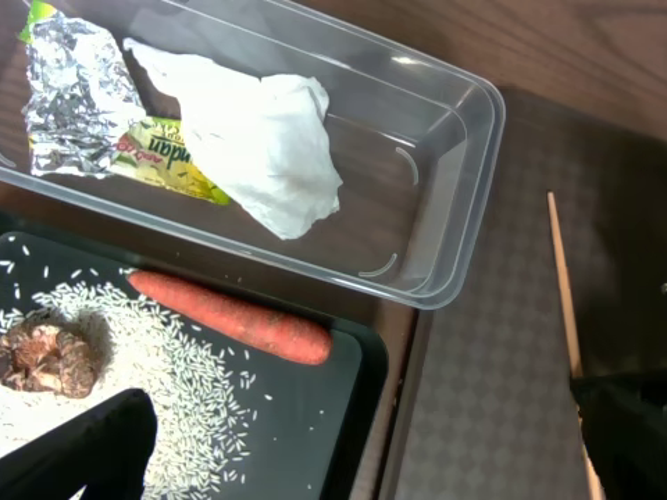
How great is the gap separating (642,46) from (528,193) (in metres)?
0.181

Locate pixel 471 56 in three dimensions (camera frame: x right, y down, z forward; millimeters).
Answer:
(111, -156, 354)

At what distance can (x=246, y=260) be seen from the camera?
32.1cm

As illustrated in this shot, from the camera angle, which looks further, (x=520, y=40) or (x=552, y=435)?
(x=520, y=40)

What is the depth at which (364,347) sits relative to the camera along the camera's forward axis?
1.027 feet

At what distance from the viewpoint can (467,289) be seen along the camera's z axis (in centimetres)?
32.8

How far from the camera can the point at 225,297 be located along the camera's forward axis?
29.3 cm

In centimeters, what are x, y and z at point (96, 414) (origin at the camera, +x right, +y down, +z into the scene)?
(-4.1, 2.9, 8.2)

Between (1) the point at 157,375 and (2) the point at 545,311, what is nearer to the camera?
(1) the point at 157,375

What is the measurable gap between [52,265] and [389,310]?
22.4cm

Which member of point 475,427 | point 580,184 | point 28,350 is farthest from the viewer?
point 580,184

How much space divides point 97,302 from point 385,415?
0.205 metres

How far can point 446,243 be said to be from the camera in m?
0.248

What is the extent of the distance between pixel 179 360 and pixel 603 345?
31.1 centimetres

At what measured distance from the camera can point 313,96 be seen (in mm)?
293

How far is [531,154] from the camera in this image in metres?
0.346

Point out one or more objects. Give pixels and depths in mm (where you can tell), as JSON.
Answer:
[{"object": "yellow-green packet", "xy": [173, 153], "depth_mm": 308}, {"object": "black tray", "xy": [345, 389], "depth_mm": 312}, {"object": "clear tub", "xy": [459, 207]}, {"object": "carrot", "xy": [235, 317], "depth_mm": 289}]

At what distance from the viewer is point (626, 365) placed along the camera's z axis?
0.333 metres
